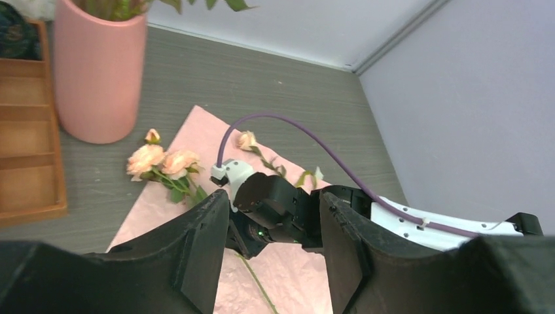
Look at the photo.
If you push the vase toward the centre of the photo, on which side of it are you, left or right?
left
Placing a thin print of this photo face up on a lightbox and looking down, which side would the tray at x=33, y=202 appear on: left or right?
left
